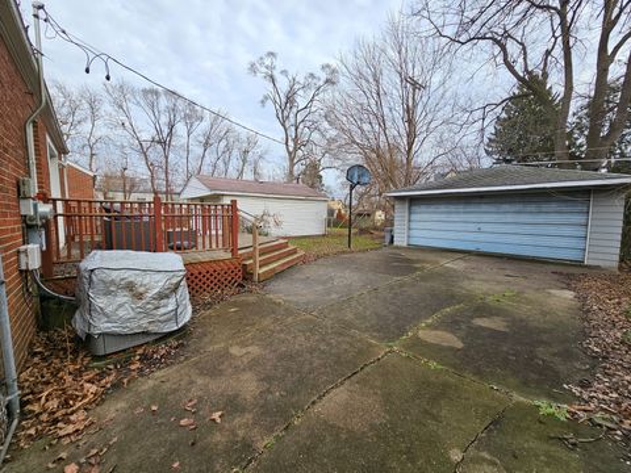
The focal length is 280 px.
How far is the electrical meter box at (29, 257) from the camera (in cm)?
267.2
